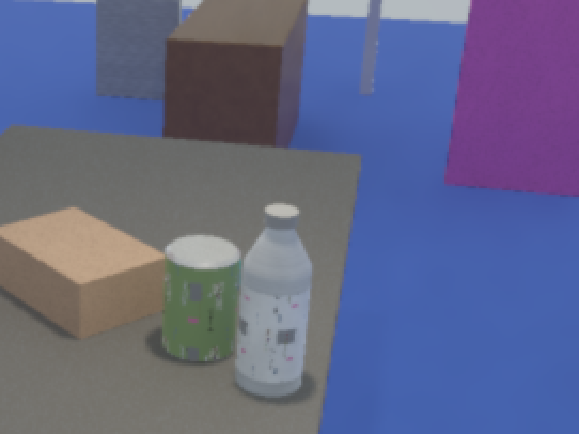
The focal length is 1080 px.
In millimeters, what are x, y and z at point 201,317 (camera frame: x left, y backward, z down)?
(84, -1054, 98)

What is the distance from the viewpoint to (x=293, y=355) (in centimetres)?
102.6

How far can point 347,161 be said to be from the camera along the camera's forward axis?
1.675 metres

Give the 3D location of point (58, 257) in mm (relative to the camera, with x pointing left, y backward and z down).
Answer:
(243, -1128, 43)

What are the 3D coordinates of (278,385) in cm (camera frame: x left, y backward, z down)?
(1.0, -103.0, 15.9)

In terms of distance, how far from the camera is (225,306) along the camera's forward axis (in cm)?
106.1

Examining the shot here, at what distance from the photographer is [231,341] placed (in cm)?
108.9

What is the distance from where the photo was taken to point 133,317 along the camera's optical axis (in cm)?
114.5

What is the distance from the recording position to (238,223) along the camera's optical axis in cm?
142.1

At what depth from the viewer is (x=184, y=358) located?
1073 mm

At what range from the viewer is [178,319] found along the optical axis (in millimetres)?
1061

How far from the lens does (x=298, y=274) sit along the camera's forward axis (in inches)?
39.11
